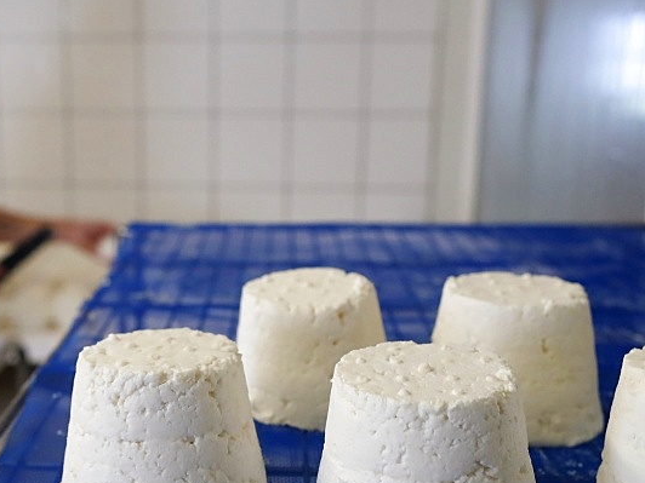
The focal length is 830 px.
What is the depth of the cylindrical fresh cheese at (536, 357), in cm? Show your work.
Edge pixels: (530, 274), (531, 446)
Physical span: about 14.6 cm
Span in the image = sqrt((531 - 530)^2 + (446 - 274)^2) = 172 px
Depth = focal length * physical span / span in the image = 830 * 14.6 / 172 = 70.5 cm
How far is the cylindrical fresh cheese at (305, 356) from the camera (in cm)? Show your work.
Edge pixels: (311, 267), (311, 430)
Physical span: about 14.4 cm
Span in the image = 430 - 267 = 163 px
Depth = focal length * physical span / span in the image = 830 * 14.4 / 163 = 73.3 cm
